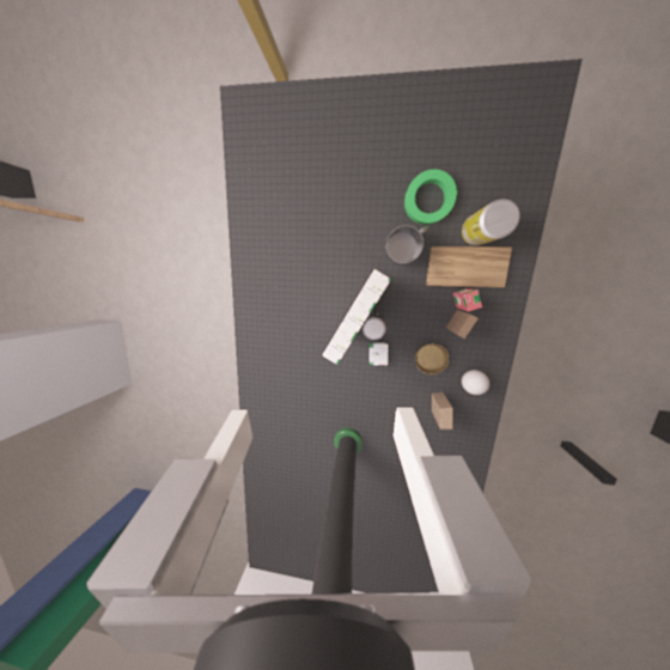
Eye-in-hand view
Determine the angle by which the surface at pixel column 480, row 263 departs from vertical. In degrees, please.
84 degrees
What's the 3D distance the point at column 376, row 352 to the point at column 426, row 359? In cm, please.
15 centimetres
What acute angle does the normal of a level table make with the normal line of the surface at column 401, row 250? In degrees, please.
0 degrees
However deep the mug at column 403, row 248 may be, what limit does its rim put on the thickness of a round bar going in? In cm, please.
8 centimetres
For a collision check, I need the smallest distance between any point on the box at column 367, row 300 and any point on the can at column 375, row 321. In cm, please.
1 centimetre
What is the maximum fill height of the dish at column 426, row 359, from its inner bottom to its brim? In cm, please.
2 centimetres
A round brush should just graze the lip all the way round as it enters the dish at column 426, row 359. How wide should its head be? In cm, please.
9 centimetres
